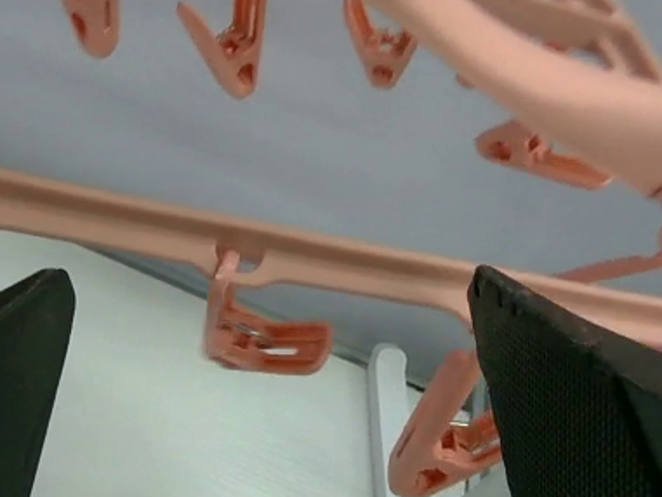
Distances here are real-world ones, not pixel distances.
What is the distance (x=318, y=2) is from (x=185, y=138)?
172 mm

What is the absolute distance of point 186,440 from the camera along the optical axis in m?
0.54

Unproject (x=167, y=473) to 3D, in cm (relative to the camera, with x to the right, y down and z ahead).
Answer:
(-12.6, 17.2, 52.1)

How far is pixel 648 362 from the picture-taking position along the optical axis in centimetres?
9.9

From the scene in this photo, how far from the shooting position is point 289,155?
0.56m

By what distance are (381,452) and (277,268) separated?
1.518ft

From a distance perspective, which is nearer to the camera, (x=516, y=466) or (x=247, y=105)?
(x=516, y=466)

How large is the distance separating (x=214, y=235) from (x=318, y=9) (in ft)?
1.16

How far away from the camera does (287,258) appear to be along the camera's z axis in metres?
0.16

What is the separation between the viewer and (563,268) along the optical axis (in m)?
0.58

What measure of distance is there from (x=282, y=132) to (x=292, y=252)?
395 millimetres

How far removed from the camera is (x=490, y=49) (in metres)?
0.16

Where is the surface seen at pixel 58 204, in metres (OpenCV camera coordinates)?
(-0.060, -0.010, 0.144)

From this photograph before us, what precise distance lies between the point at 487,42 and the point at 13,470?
5.34 inches

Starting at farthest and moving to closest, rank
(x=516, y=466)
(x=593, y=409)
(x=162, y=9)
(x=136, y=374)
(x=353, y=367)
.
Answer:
1. (x=353, y=367)
2. (x=136, y=374)
3. (x=162, y=9)
4. (x=516, y=466)
5. (x=593, y=409)

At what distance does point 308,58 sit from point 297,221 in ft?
0.52

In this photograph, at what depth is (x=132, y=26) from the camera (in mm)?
501

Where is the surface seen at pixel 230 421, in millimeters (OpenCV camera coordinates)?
(-84, 142, 568)

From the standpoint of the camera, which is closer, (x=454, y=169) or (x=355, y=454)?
(x=454, y=169)

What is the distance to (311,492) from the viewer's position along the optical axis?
0.56 meters

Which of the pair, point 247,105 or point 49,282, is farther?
point 247,105

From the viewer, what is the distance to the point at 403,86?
494 millimetres

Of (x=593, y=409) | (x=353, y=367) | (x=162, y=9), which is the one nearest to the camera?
(x=593, y=409)
